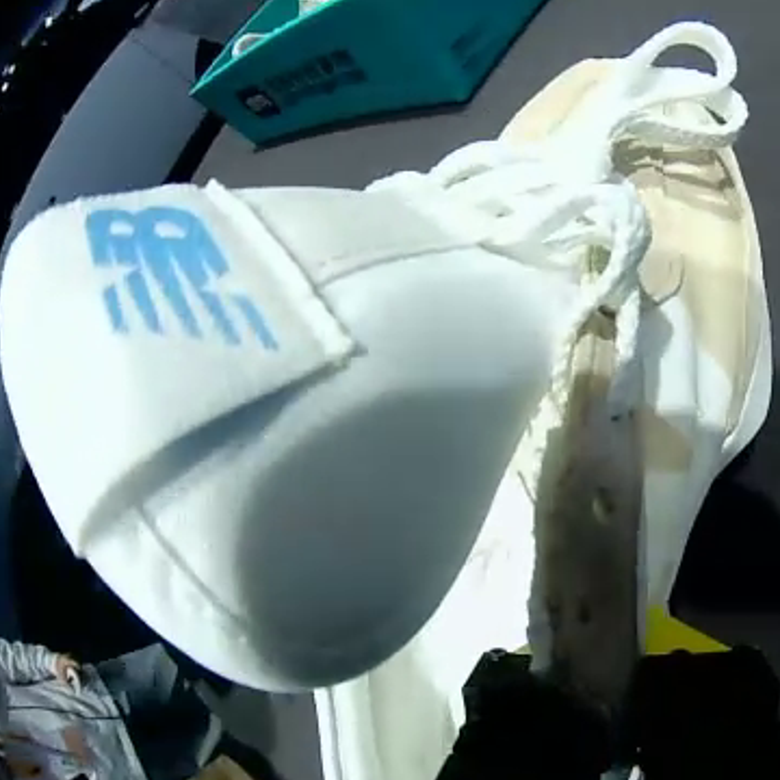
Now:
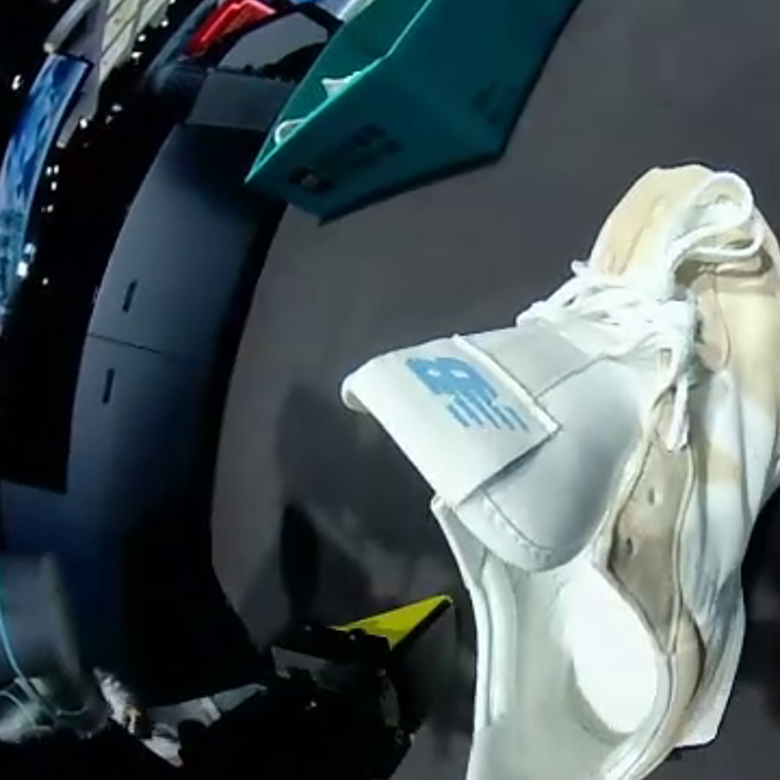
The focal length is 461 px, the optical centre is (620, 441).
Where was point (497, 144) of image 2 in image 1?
[465, 92]
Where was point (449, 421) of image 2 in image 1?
moved
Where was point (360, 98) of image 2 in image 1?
[336, 20]
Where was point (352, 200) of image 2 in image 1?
[294, 129]
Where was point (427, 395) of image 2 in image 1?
moved
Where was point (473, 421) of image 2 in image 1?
moved
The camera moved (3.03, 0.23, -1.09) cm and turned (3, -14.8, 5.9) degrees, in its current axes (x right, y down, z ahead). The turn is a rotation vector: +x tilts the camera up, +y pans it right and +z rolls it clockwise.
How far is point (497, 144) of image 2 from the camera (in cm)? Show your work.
Match in image 1: (465, 92)
Lens distortion: too large to triangulate
Depth by eye ≈ 32.0 cm
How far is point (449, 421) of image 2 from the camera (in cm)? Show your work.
Match in image 1: it moved, so can't triangulate
Depth by eye ≈ 8.2 cm
